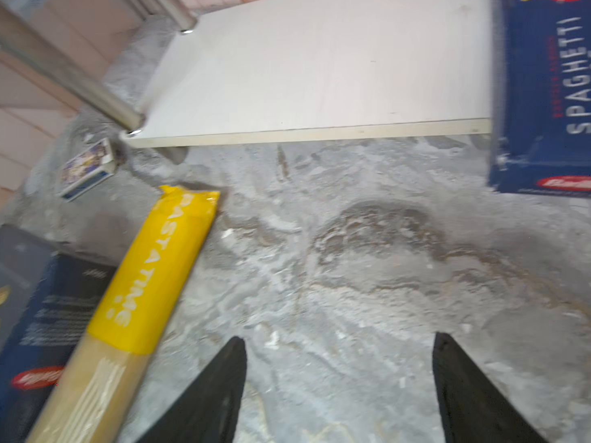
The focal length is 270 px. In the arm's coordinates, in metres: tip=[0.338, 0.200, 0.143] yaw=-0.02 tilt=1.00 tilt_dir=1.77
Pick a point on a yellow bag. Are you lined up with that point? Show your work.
Yellow bag: pixel (88, 403)
Where the gripper would land if lowered straight down: (388, 350)
Offset right in the image ≈ -0.248 m
Offset up in the image ≈ -0.036 m
Image right, in the arm's axes = (cos(yaw), sin(yaw)) = (cos(-0.02), sin(-0.02)) = (1.000, -0.020)
Image up, in the arm's axes = (-sin(yaw), cos(yaw)) = (0.020, 1.000)
Move = offset right × image right + offset up × image up = -0.248 × (1.000, -0.020) + (-0.036) × (0.020, 1.000) = (-0.249, -0.031) m
Target = tip + move = (0.338, 0.200) + (-0.249, -0.031) = (0.089, 0.169) m
Length of the move = √((-0.249)² + (-0.031)²) = 0.251 m
Lined up (within 0.02 m)? 0.251 ≥ 0.02, so no
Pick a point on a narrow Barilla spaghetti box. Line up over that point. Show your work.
Narrow Barilla spaghetti box: pixel (585, 136)
Where the gripper would land if lowered straight down: (388, 350)
Offset right in the image ≈ 0.113 m
Offset up in the image ≈ 0.079 m
Image right, in the arm's axes = (cos(yaw), sin(yaw)) = (cos(-0.02), sin(-0.02)) = (1.000, -0.020)
Image up, in the arm's axes = (-sin(yaw), cos(yaw)) = (0.020, 1.000)
Move = offset right × image right + offset up × image up = 0.113 × (1.000, -0.020) + 0.079 × (0.020, 1.000) = (0.115, 0.077) m
Target = tip + move = (0.338, 0.200) + (0.115, 0.077) = (0.453, 0.277) m
Length of the move = √(0.115² + 0.077²) = 0.138 m
Lined up already (within 0.02 m)? 0.138 ≥ 0.02, so no
